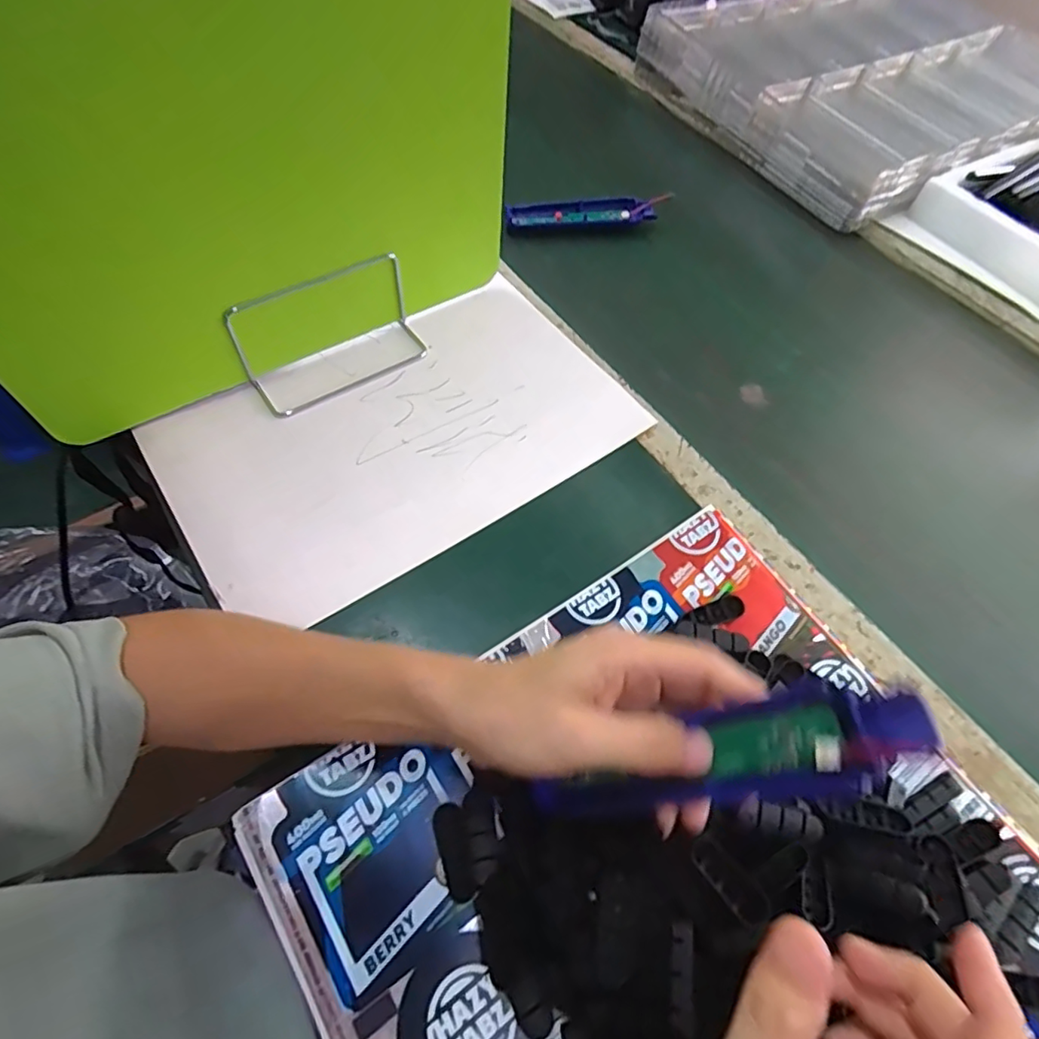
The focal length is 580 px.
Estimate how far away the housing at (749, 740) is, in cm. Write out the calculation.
Edges: (532, 782), (937, 750)
Physical size ≈ 17.9 cm
Size in the image = √((937 − 532)² + (782 − 750)²) = 406 px
Depth = focal length × physical size ÷ size in the image = 580 × 17.9 ÷ 406 = 25.6 cm
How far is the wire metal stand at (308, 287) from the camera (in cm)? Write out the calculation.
Edges: (242, 367), (406, 310)
Physical size ≈ 14.6 cm
Size in the image = √((406 − 242)² + (367 − 310)²) = 174 px
Depth = focal length × physical size ÷ size in the image = 580 × 14.6 ÷ 174 = 48.7 cm
